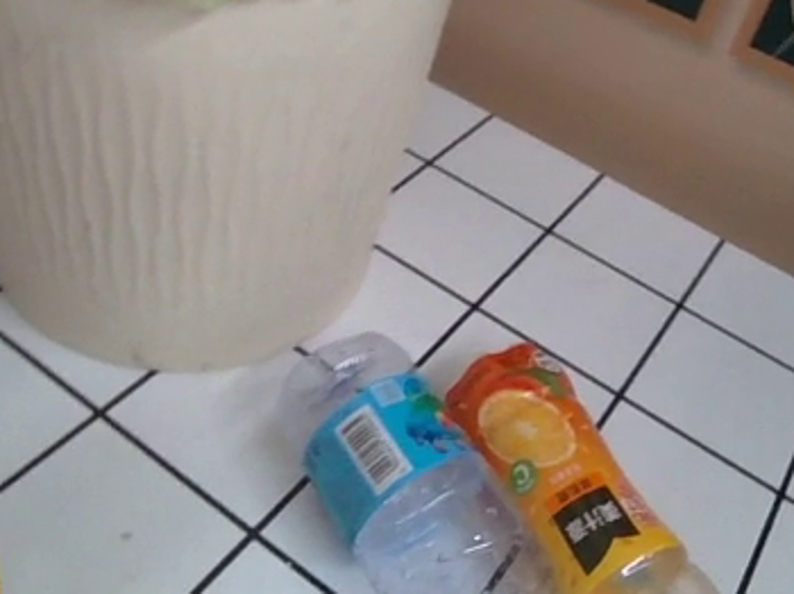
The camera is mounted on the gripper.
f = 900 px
Wiping the photo from its left edge toward its right edge, which gets reached sooner, the orange-label bottle at 611,570 or the blue-label bottle at 425,536?
the blue-label bottle
Which way should the bin at 180,128 slide to reach the nearer side edge of the photo, right or left?
left
In a left-right mirrored copy of the photo, which side of the blue-label bottle at 425,536 is the orange-label bottle at 611,570 on, left or right?
left
To push the bin at 180,128 aside, should the gripper travel along the right or left part of the frame?
left
